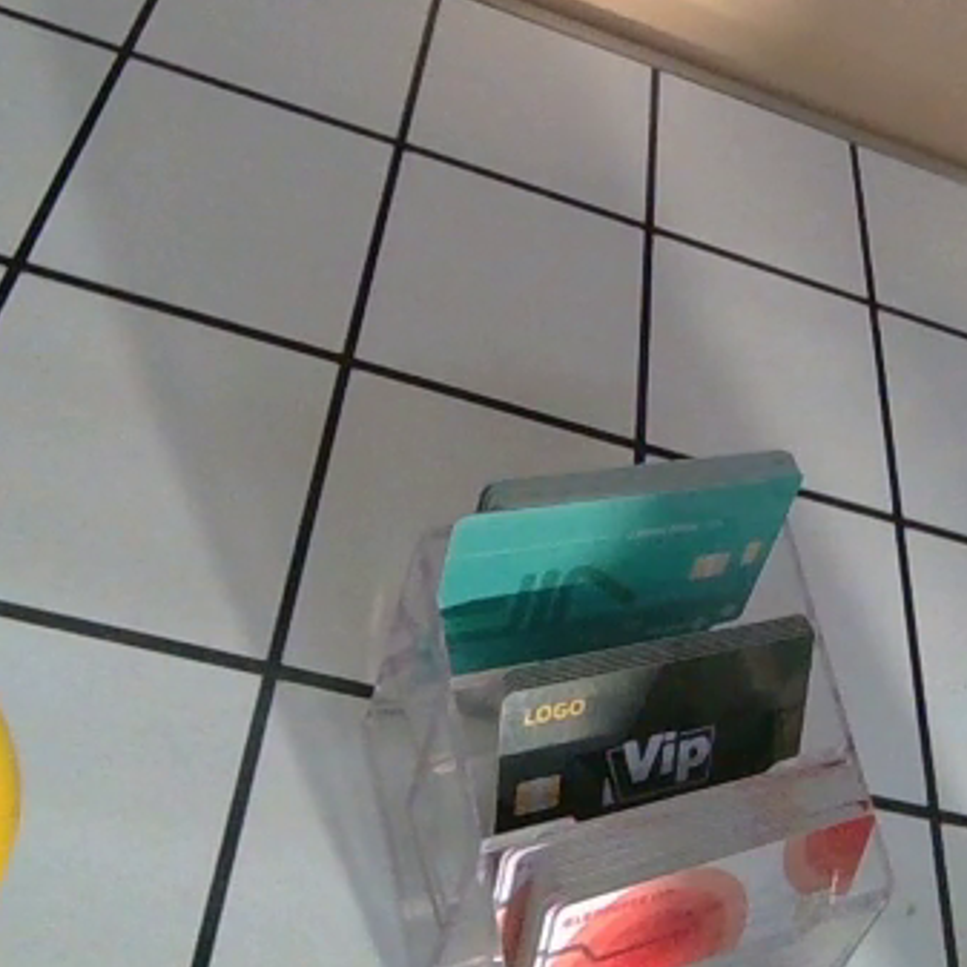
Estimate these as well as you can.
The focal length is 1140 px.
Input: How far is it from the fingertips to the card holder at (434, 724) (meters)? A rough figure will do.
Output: 0.17 metres
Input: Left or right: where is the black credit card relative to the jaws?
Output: right
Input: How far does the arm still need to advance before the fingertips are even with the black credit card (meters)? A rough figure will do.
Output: 0.13 metres
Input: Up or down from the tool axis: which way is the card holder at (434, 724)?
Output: down
